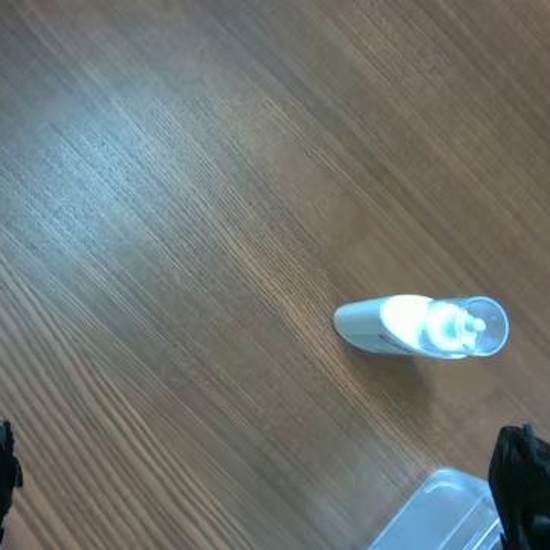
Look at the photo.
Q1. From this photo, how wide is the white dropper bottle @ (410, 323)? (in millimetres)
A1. 33 mm.

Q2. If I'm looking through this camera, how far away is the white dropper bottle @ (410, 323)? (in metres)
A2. 0.281 m.

